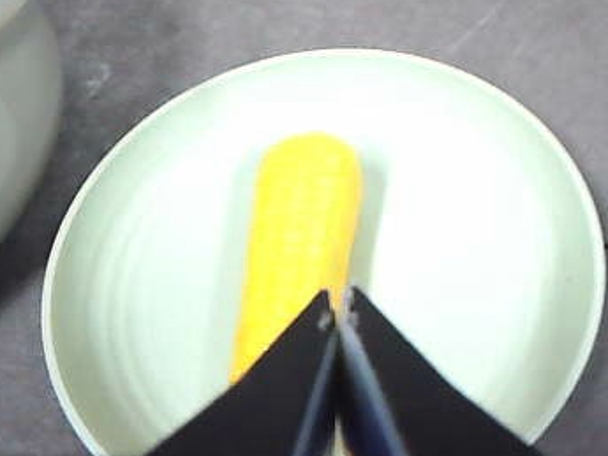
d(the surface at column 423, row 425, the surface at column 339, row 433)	1.5 in
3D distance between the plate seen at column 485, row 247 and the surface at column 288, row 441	9.0 in
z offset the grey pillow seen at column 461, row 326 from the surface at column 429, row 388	no grey pillow visible
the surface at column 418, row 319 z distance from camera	11.5 in
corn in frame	yes
